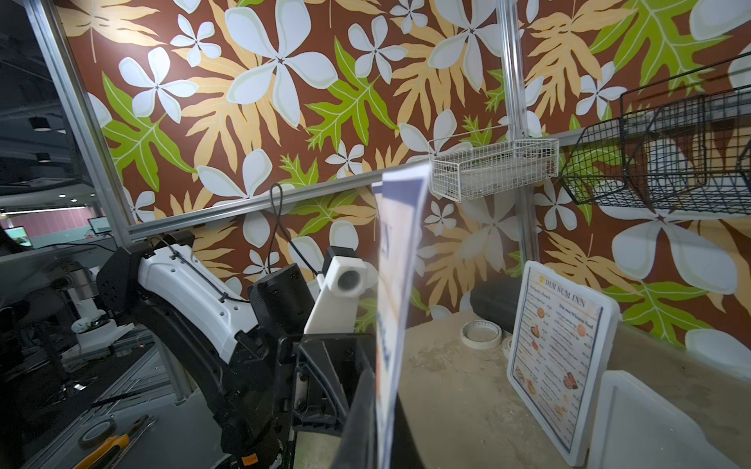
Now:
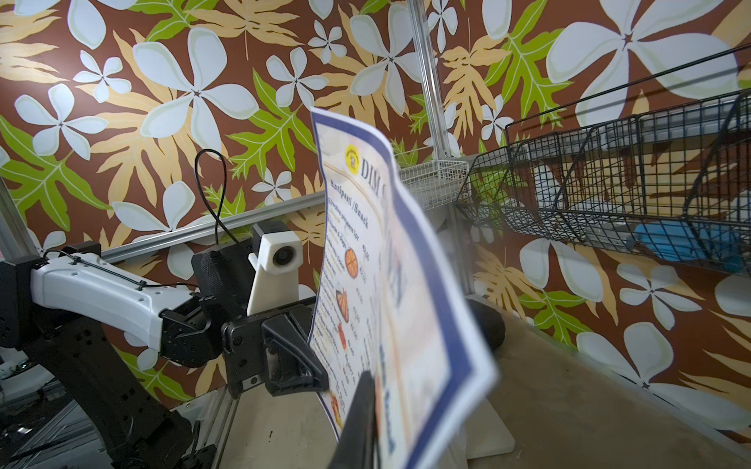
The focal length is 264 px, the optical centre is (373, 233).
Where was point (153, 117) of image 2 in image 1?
[238, 83]
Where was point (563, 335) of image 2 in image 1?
[664, 332]
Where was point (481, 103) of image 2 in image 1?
[581, 74]
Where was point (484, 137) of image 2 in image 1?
[579, 112]
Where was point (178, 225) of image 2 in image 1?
[255, 193]
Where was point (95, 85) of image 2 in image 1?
[189, 49]
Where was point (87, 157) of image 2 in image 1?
[178, 120]
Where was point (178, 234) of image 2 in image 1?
[254, 201]
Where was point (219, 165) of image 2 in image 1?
[296, 135]
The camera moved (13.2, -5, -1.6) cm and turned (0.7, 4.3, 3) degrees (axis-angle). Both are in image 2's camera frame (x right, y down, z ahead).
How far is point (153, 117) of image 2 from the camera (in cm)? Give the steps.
Match in image 1: (238, 83)
Lens distortion: small, but non-square pixels can throw off triangulation
Depth by eye ~ 60.2 cm
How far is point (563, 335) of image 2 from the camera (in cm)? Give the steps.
Match in image 1: (664, 332)
Lens distortion: small
With the camera's turn undone = (664, 332) rotated by (-0.7, -4.3, -3) degrees = (629, 314)
Parallax in x = 629 - 563 = 66 px
Pixels from centre = 629 - 373 = 256 px
Depth = (focal length * move right - pixels from centre * move ahead) / parallax = (264 * 13.2 - 256 * (-1.6)) / 66 = (3484.8 - (-409.6)) / 66 = 3894.4 / 66 = 59.0 cm
